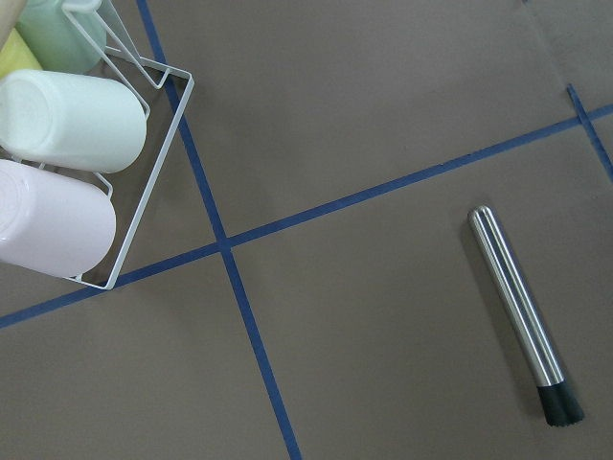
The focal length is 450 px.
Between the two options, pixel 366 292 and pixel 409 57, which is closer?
pixel 366 292

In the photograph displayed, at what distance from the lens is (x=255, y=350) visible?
41.1 centimetres

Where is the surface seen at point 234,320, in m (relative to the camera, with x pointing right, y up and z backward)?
(-0.068, -0.082, -0.416)

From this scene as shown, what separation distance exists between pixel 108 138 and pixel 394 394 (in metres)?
0.323

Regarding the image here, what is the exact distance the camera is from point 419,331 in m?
0.421

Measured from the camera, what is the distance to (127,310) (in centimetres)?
41.3

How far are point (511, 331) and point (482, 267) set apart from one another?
0.214ft

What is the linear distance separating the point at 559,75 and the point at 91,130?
0.466 metres

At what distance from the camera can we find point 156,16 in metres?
0.471

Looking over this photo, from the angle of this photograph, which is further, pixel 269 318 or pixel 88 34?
pixel 269 318

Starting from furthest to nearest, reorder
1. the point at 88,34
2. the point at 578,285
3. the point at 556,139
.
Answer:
the point at 556,139
the point at 578,285
the point at 88,34

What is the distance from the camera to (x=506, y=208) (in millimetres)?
449

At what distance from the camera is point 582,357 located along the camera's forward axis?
1.388 feet

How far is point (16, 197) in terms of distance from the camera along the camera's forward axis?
0.265 meters

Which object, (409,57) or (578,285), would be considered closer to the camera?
(578,285)

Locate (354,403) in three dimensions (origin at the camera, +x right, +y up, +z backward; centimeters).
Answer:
(4.4, -15.6, -40.7)

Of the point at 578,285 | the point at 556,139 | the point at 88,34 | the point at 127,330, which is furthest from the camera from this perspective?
the point at 556,139

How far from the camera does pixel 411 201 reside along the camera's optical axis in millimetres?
445

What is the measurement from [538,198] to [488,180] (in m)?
0.054

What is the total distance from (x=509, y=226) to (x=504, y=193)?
35mm

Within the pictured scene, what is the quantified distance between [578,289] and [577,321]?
0.031m

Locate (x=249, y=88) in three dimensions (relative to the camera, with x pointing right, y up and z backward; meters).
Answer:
(-0.059, 0.149, -0.460)

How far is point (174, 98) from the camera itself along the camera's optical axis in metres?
0.453
